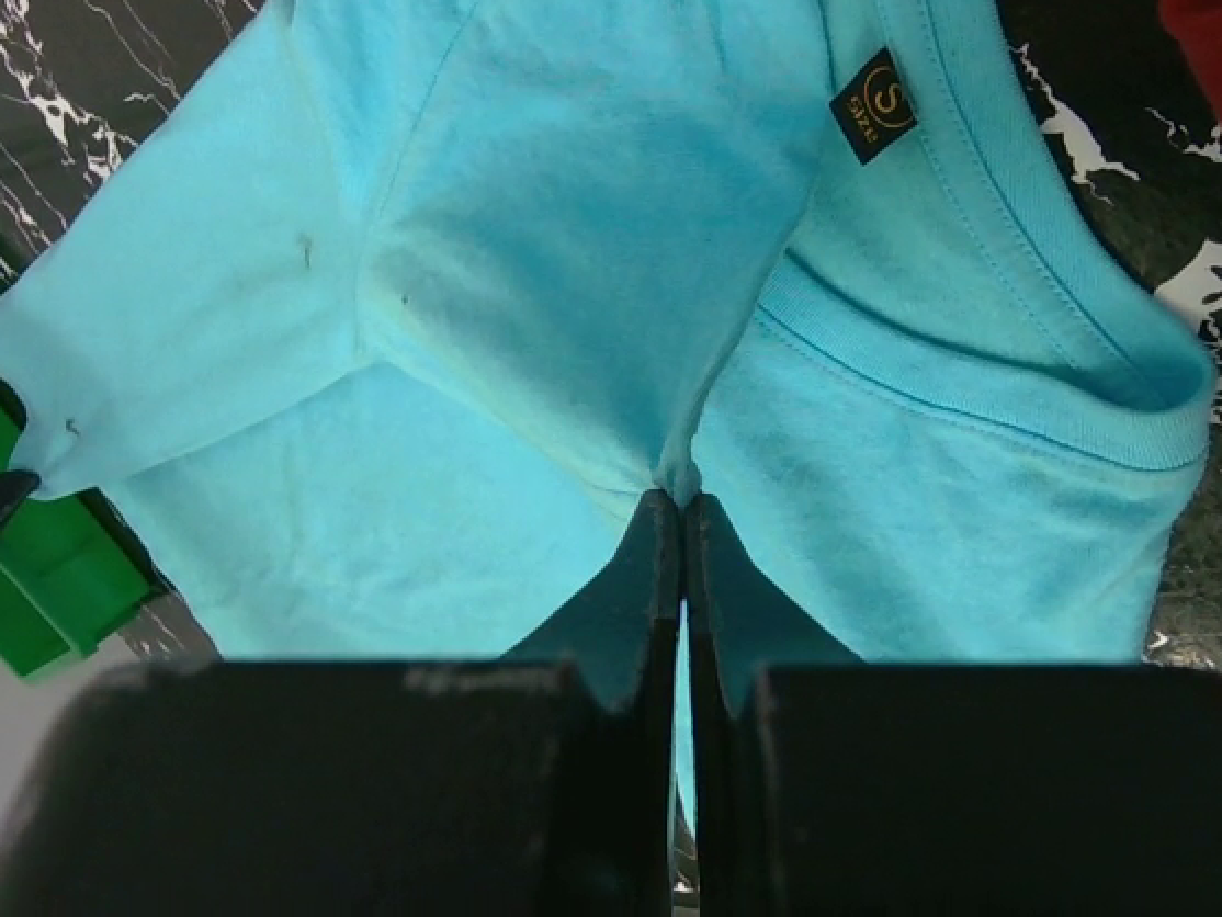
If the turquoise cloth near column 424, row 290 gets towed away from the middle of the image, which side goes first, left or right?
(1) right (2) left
2
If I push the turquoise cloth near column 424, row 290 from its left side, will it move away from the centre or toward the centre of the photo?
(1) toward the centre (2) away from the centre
1
